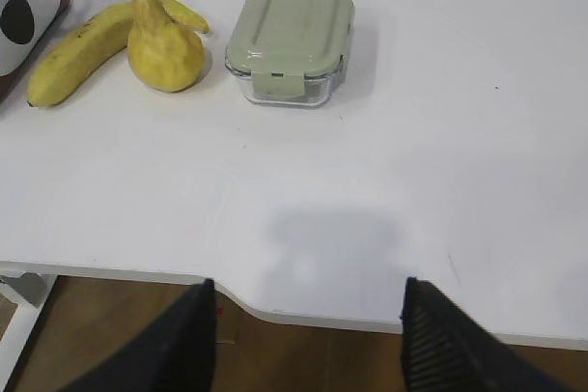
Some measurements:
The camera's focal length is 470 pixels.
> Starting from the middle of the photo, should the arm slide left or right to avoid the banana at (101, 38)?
right
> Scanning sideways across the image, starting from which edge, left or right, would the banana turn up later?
right
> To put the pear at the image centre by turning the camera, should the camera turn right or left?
left
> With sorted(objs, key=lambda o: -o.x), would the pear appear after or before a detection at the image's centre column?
after
